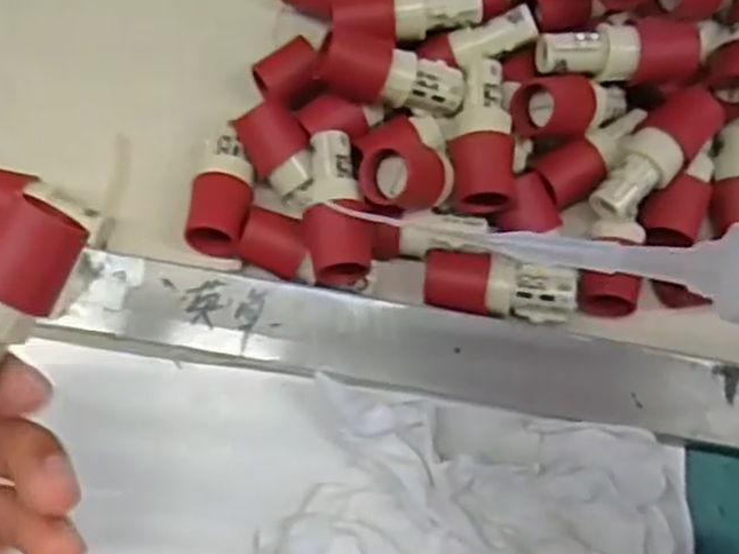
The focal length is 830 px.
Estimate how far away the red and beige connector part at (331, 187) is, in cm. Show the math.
Endpoints: (316, 134), (353, 287)
Actual size: about 5.5 cm
Size in pixels = sqrt((353 - 316)^2 + (287 - 134)^2) = 157 px
Depth = focal length * actual size / size in pixels = 830 * 5.5 / 157 = 29.1 cm
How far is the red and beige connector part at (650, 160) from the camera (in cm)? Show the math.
Endpoints: (710, 92), (598, 213)
Actual size: about 6.0 cm
Size in pixels = sqrt((710 - 598)^2 + (213 - 92)^2) = 165 px
Depth = focal length * actual size / size in pixels = 830 * 6.0 / 165 = 30.2 cm
